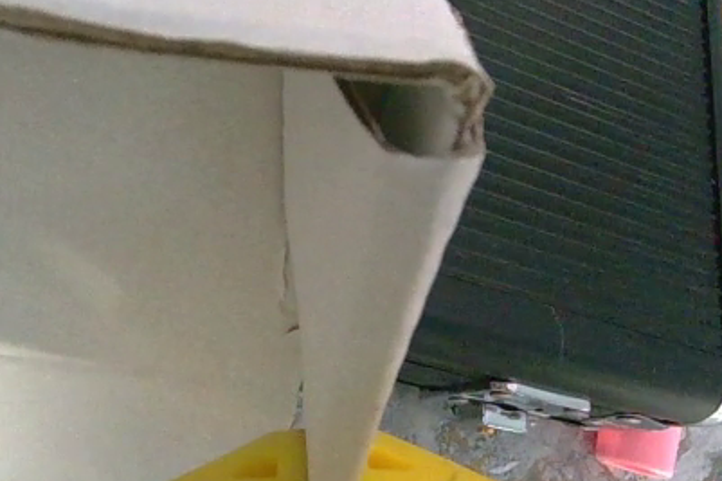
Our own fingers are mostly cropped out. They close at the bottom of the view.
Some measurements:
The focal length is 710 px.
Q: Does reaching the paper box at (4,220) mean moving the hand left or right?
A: From the hand's current position, the paper box at (4,220) is to the left.
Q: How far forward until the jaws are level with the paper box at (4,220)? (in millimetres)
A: The approach depth from the fingertips to the paper box at (4,220) is about 40 millimetres.
